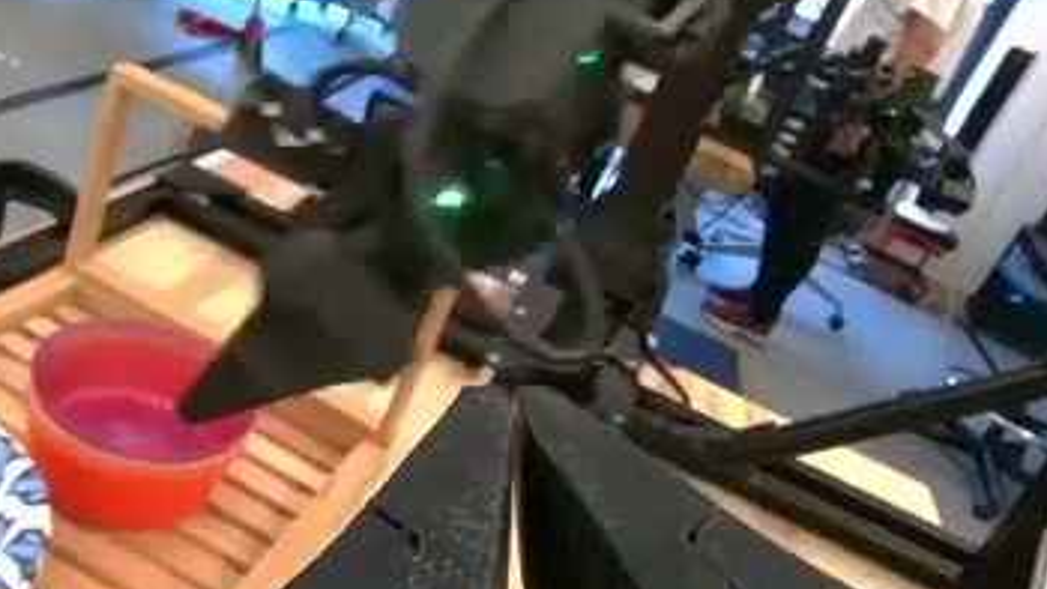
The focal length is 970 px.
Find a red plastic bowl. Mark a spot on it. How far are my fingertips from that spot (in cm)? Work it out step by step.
Where the fingertips would meet: pixel (512, 434), depth ≈ 11.0 cm
Red plastic bowl: pixel (130, 461), depth ≈ 47.3 cm
Ahead = object depth - fingertip depth = 47.3 - 11.0 = 36.3 cm
Right of the fingertips ≈ -15.3 cm
Down from the fingertips ≈ 7.7 cm
Straight-line distance = √(ahead² + right² + down²) = √(36.3² + (-15.3)² + 7.7²) = 40.1 cm
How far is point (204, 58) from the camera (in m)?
4.233
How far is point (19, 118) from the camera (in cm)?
301.0
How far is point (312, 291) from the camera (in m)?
0.315
